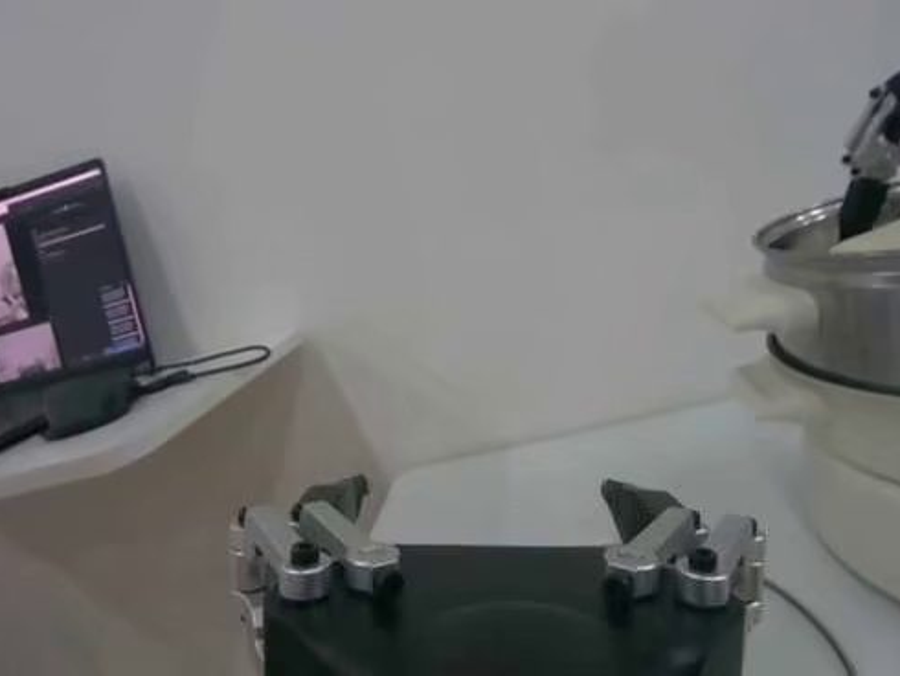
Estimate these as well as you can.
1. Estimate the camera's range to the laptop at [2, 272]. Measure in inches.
About 28.3 inches from the camera.
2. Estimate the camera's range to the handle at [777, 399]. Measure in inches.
About 14.8 inches from the camera.
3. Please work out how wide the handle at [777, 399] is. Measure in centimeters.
3.2 centimeters
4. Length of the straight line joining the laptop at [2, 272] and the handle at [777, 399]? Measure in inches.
Around 32.8 inches, point to point.
